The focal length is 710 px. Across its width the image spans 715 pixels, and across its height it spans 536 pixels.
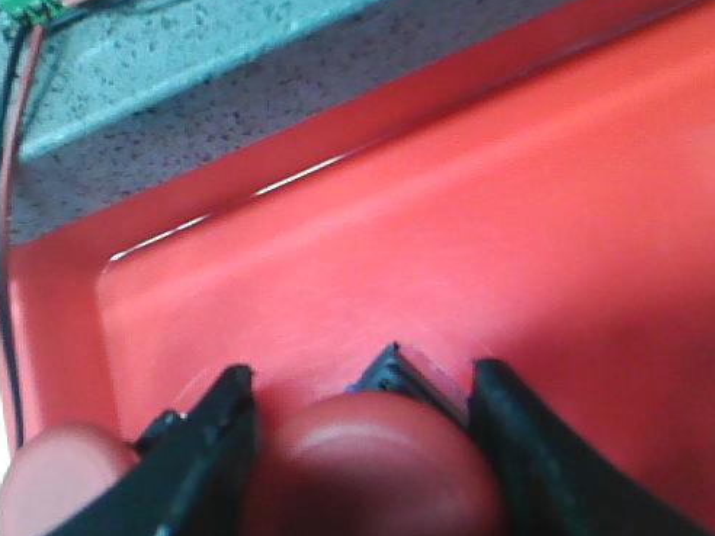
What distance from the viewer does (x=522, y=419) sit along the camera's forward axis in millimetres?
94

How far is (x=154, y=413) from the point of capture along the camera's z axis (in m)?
0.252

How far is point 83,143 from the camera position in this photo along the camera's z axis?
7.04 inches

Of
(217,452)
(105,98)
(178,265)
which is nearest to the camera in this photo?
(217,452)

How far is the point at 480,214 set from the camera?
23.9 cm

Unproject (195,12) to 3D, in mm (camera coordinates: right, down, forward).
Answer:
(-40, -63, 173)

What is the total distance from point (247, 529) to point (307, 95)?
0.125 m

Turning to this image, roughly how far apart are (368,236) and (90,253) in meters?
0.099

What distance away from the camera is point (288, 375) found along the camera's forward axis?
0.799 ft

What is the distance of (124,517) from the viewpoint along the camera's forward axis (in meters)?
0.074

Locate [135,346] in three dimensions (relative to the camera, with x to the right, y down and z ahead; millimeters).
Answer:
(-79, 28, 260)

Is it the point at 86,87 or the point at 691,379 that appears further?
the point at 691,379

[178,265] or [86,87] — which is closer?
[86,87]

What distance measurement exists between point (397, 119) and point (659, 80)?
0.087 metres

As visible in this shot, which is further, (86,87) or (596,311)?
(596,311)

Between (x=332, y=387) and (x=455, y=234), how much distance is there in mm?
65

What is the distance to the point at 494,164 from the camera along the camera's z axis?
241 millimetres

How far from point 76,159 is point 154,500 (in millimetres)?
129

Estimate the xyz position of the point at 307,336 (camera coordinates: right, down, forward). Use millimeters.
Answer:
(-17, 23, 245)

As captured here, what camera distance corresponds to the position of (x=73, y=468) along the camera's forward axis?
0.174m

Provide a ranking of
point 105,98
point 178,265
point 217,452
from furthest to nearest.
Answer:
point 178,265 > point 105,98 > point 217,452

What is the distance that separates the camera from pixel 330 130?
231 mm
